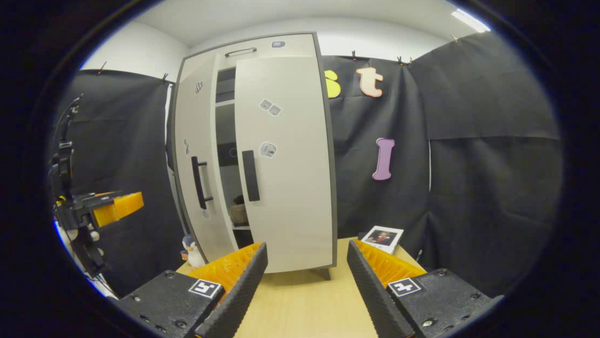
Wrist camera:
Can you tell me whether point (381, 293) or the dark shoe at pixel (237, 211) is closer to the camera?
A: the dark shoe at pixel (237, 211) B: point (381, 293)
B
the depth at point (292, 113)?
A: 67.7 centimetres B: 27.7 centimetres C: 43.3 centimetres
C
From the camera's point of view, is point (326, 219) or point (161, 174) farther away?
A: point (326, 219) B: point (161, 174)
B
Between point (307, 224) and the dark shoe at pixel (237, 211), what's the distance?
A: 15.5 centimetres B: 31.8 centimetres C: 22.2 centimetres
C
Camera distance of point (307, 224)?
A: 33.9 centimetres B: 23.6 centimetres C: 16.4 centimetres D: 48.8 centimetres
D
